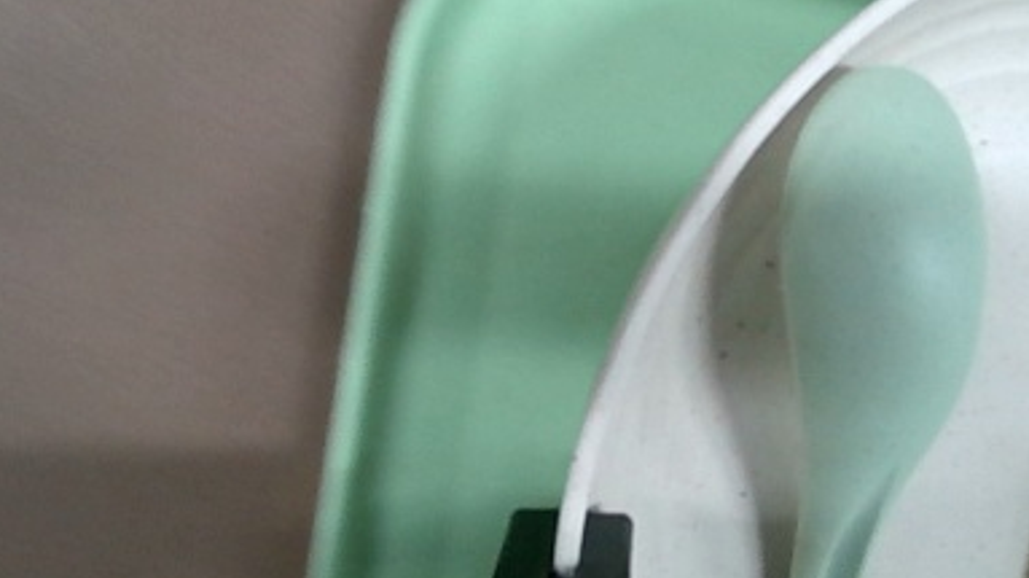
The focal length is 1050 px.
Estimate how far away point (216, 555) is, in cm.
18.2
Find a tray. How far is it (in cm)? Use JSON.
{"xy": [587, 47], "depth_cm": 19.2}
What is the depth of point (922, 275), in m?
0.145
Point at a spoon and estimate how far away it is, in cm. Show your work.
Position in the image: (879, 197)
Edge pixels: (793, 361), (968, 361)
Apparent span = 968 - 793 = 175 px
True span ~ 2.5 cm
Depth = focal length * true span / apparent span = 1050 * 2.5 / 175 = 15.0 cm
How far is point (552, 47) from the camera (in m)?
0.190
